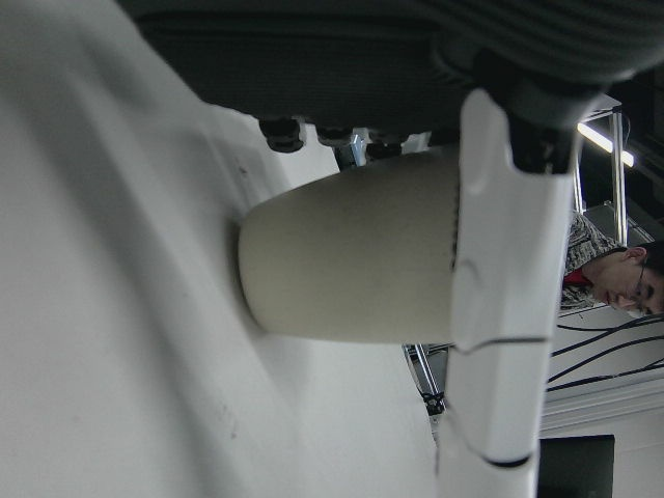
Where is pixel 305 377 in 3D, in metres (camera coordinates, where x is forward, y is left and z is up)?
(0.228, 0.013, -0.062)

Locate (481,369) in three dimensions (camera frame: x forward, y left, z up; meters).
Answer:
(0.087, -0.027, -0.022)

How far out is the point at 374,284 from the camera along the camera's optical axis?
0.148m

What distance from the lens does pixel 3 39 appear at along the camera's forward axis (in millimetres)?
99

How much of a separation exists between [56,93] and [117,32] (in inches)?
1.80

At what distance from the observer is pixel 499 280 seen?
0.079 meters

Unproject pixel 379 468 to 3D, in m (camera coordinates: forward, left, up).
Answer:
(0.327, -0.031, -0.151)

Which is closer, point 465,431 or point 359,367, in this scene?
point 465,431

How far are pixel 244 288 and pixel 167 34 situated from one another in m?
0.113

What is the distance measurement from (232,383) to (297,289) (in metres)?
0.037

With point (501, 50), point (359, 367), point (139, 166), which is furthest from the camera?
point (359, 367)

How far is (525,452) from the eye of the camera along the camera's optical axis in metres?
0.092

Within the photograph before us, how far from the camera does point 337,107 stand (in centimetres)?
9.2

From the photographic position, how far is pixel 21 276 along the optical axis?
8.7cm

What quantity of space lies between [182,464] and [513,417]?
0.079m

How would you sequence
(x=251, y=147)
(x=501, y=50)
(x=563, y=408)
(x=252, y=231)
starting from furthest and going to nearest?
1. (x=563, y=408)
2. (x=251, y=147)
3. (x=252, y=231)
4. (x=501, y=50)

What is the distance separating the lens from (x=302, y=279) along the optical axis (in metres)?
0.160

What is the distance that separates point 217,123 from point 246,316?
8.6 centimetres

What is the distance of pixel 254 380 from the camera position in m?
0.172

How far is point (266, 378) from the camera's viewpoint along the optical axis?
0.598 ft

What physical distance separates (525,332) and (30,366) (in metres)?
0.086

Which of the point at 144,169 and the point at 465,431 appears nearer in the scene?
the point at 465,431

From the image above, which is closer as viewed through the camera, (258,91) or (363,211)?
(258,91)
